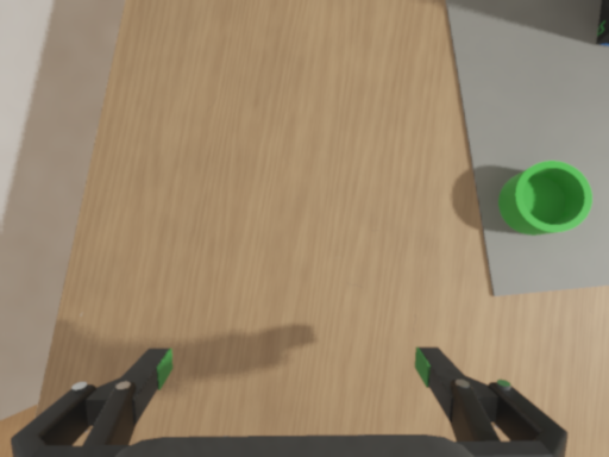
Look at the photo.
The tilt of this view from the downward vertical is 8°.
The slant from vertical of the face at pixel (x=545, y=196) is 90°.
